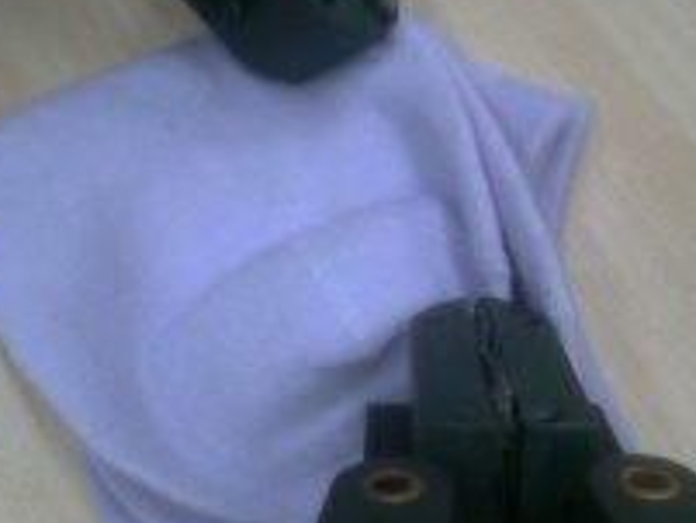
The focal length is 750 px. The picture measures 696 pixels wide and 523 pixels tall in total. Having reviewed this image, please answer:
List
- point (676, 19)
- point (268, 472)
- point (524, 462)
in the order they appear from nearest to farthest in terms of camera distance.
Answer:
point (524, 462) < point (268, 472) < point (676, 19)

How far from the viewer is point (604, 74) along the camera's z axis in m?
0.143

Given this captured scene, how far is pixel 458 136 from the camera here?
0.110 meters

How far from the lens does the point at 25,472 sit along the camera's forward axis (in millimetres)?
123

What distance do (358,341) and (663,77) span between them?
87 millimetres

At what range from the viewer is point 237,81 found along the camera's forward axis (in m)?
0.124

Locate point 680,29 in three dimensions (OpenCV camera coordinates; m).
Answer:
(0.065, -0.045, 0.146)

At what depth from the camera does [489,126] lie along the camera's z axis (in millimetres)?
114

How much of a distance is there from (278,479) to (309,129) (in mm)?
52

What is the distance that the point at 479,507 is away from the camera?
72mm

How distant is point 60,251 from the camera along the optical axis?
109mm

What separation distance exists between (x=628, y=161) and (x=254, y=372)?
81 mm

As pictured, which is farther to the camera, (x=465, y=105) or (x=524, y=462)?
(x=465, y=105)

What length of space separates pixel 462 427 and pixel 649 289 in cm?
6.8

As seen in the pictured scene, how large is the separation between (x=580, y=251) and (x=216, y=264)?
64 millimetres

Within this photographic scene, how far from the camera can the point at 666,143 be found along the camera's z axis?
0.136 m

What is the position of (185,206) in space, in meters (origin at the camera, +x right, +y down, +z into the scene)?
(-0.023, -0.008, 0.109)

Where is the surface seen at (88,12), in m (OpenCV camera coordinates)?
(-0.051, -0.049, 0.157)

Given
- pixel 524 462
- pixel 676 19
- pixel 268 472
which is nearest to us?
pixel 524 462

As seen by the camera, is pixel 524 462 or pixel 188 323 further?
pixel 188 323

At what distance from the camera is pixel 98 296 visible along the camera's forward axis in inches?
4.11

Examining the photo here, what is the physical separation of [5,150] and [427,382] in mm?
80
